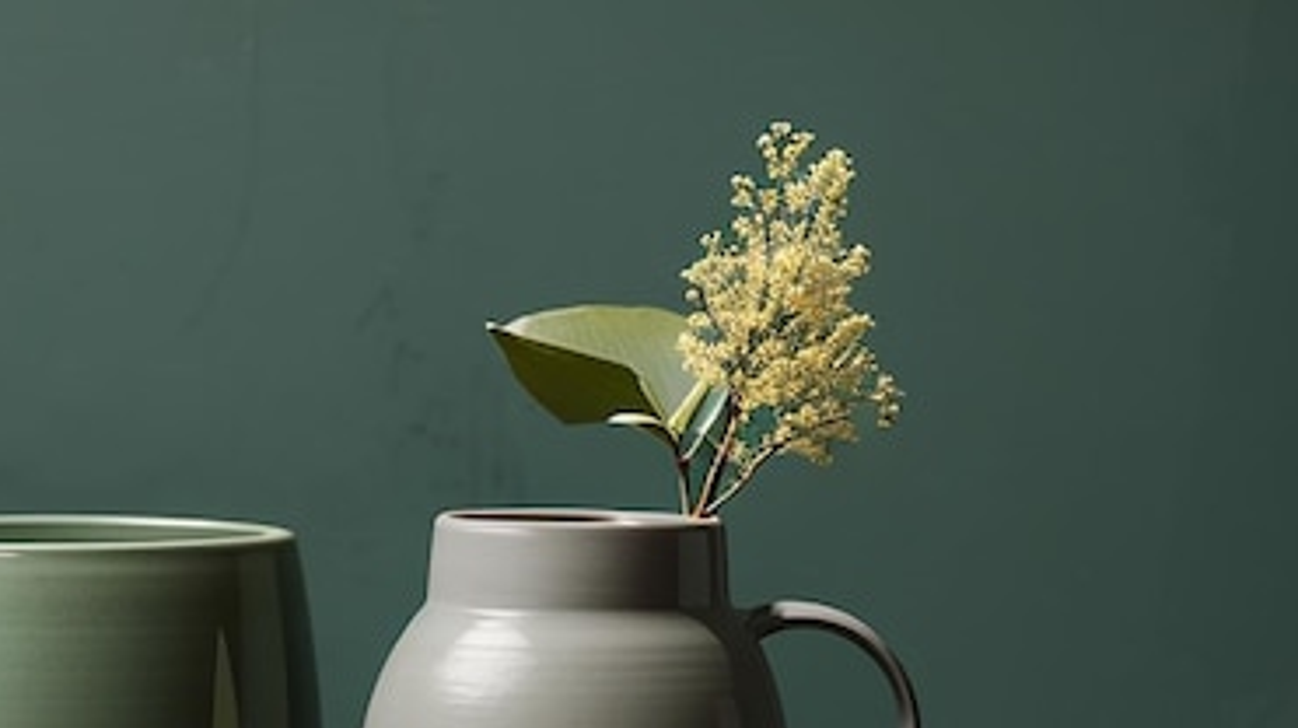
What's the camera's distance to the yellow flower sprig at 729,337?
Roughly 1.25 m
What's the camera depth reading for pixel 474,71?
Roughly 1.54 m
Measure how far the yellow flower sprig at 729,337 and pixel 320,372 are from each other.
Roughly 0.33 m
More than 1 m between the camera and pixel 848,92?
Yes
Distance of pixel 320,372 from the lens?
Roughly 1.55 m
